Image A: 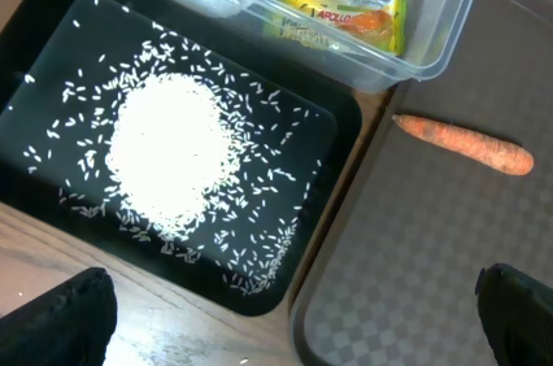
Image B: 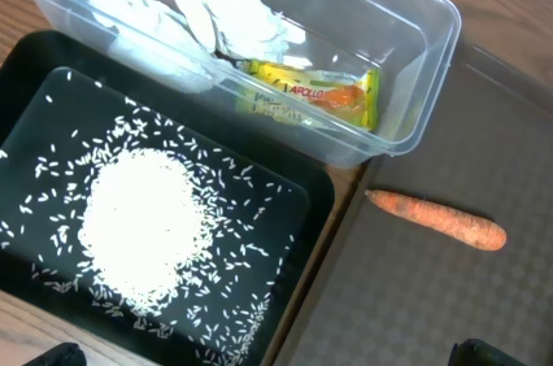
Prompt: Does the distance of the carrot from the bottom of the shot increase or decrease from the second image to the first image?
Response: Increase

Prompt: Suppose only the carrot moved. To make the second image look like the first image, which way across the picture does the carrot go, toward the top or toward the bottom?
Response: Toward the top

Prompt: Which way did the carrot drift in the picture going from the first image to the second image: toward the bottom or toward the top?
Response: Toward the bottom

